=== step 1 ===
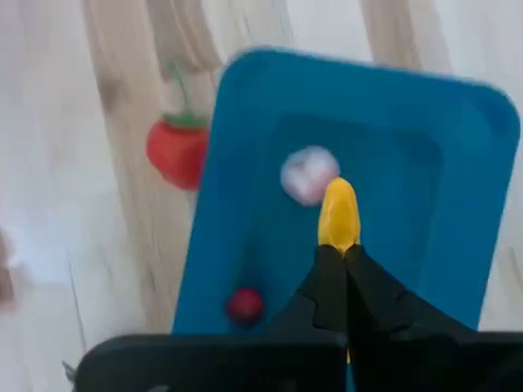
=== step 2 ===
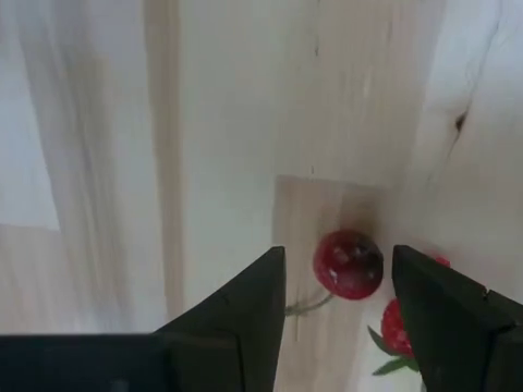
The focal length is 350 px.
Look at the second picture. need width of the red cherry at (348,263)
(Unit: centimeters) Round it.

I'd estimate 2 centimetres.

